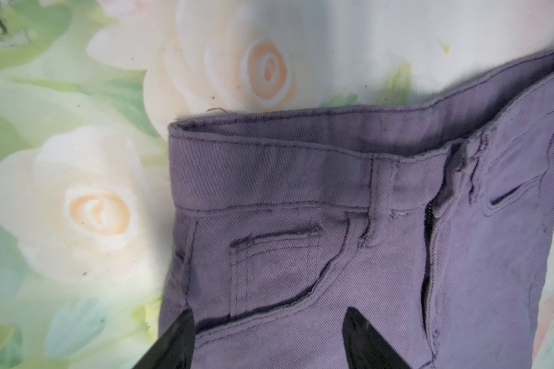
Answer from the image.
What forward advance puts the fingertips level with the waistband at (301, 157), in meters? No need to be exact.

That'd be 0.05 m.

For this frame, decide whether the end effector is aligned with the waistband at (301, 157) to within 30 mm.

no

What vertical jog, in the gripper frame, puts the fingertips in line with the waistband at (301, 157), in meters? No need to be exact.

Move the gripper 0.05 m up.

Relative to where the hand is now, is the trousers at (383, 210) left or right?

For the trousers at (383, 210), it's right.

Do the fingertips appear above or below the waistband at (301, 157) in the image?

The fingertips appear below the waistband at (301, 157) in the image.

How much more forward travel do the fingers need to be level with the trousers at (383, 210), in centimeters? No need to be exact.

5 cm more.

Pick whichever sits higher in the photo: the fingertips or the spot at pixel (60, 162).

The spot at pixel (60, 162) is higher in the photo.

